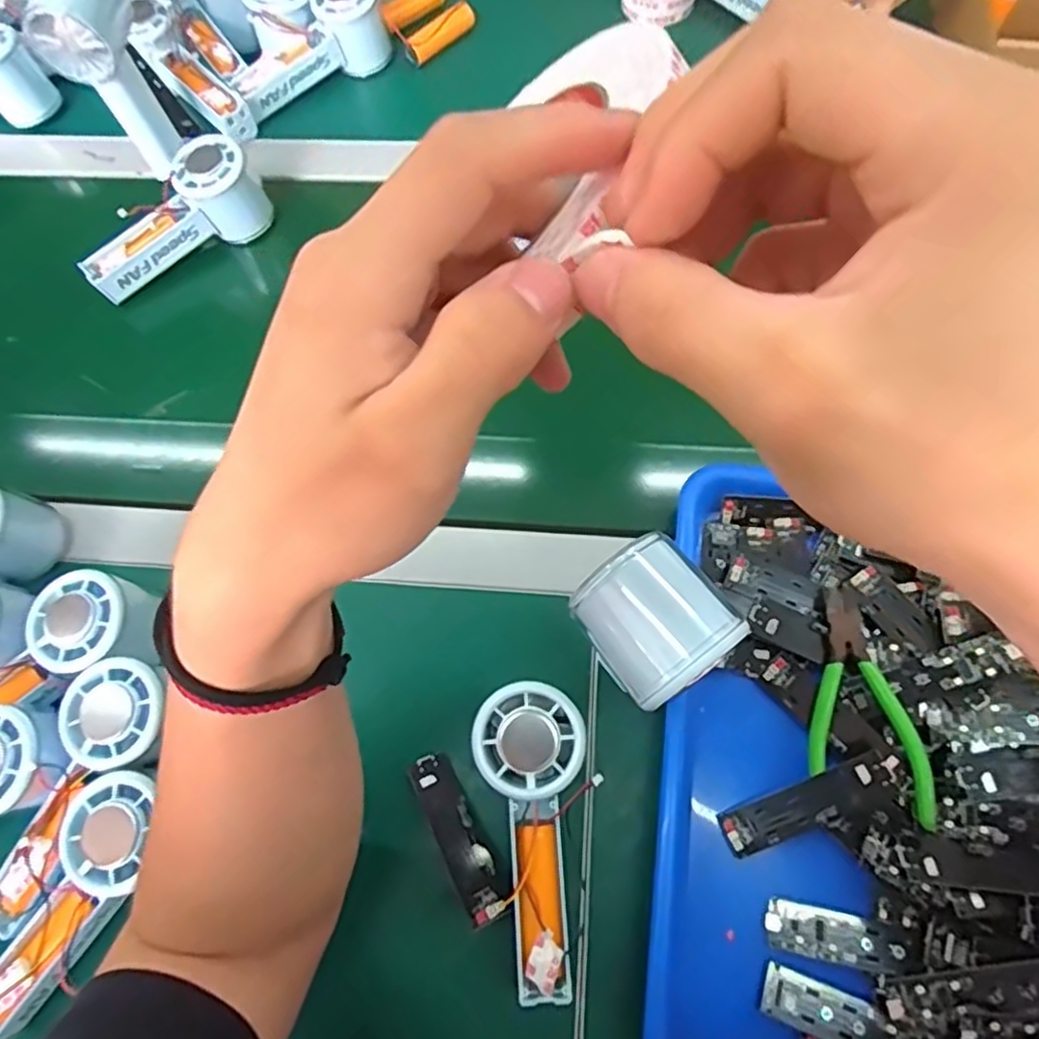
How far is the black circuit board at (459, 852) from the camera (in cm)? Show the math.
Edge pixels: (425, 755), (495, 921)
Physical span across the line of sight ≈ 9.8 cm
Apparent span = sqrt((495 - 425)^2 + (921 - 755)^2) = 180 px
Focal length ≈ 670 px
Depth = focal length * physical span / apparent span = 670 * 9.8 / 180 = 36.5 cm
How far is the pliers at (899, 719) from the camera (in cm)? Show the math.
Edge pixels: (825, 594), (936, 826)
Physical span across the line of sight ≈ 14.0 cm
Apparent span = sqrt((936 - 825)^2 + (826 - 594)^2) = 257 px
Depth = focal length * physical span / apparent span = 670 * 14.0 / 257 = 36.5 cm
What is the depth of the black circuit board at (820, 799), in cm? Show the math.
Edge pixels: (724, 838), (902, 770)
Physical span across the line of sight ≈ 10.2 cm
Apparent span = sqrt((902 - 724)^2 + (838 - 770)^2) = 191 px
Depth = focal length * physical span / apparent span = 670 * 10.2 / 191 = 35.8 cm
